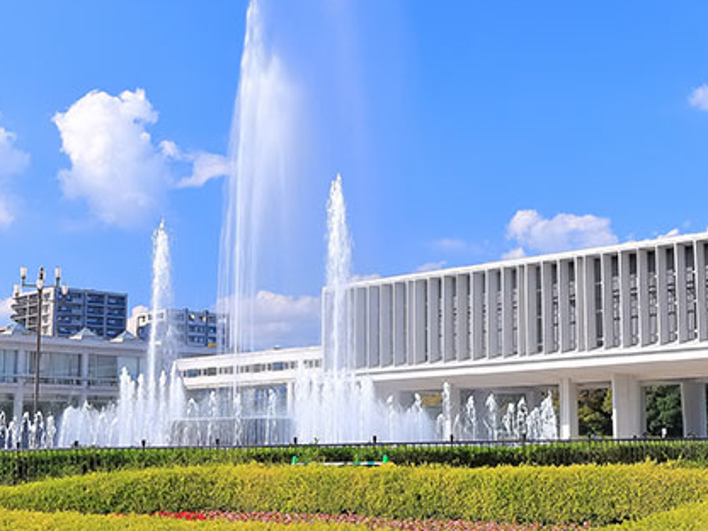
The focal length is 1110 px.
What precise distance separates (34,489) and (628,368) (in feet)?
152

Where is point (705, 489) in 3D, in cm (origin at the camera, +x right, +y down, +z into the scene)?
(434, 278, 1330)

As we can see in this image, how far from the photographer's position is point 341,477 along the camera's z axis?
17.2 metres

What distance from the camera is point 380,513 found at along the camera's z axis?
1662cm

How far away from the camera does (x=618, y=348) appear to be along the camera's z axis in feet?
194

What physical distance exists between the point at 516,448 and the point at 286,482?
5.26 meters

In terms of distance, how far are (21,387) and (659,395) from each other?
44008 millimetres

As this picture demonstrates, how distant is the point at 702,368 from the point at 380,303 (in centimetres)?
2352

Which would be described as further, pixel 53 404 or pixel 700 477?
pixel 53 404

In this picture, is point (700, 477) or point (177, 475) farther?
point (177, 475)

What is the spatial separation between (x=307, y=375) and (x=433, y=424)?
34.2 ft

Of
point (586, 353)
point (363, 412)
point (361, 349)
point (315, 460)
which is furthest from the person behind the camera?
point (361, 349)

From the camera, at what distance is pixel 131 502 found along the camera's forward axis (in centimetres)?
1898

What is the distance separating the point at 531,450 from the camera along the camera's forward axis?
20699 mm

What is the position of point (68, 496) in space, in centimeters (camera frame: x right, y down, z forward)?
(-451, 371, 1859)

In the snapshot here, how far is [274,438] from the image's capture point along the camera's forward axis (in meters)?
46.2

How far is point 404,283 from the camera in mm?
71898

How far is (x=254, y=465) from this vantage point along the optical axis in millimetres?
19078

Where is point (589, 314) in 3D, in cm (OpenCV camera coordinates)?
(1319, 273, 6105)

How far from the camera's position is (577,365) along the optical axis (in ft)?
199

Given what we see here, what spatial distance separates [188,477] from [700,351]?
41244 millimetres

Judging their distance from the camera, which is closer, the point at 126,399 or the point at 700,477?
the point at 700,477

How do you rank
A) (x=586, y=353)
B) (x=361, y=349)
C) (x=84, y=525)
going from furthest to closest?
(x=361, y=349) → (x=586, y=353) → (x=84, y=525)
